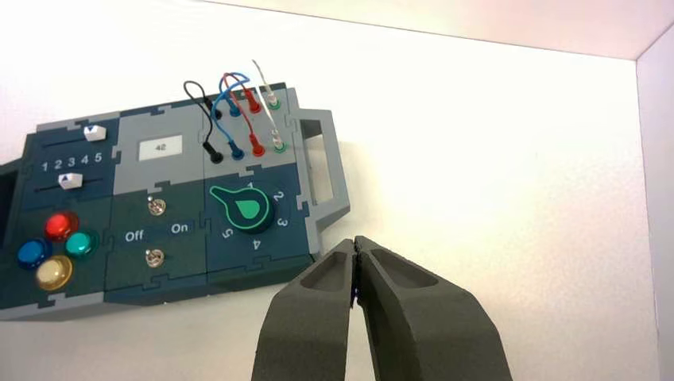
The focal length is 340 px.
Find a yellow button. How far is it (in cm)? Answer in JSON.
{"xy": [55, 272], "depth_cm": 31.6}
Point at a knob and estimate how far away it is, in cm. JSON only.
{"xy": [249, 209], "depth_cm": 31.3}
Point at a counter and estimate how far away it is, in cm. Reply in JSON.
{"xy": [477, 199], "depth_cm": 41.4}
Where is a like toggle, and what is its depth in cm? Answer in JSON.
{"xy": [156, 205], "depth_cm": 34.2}
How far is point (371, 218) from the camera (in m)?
0.41
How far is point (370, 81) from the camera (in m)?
0.48
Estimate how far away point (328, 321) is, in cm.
7.3
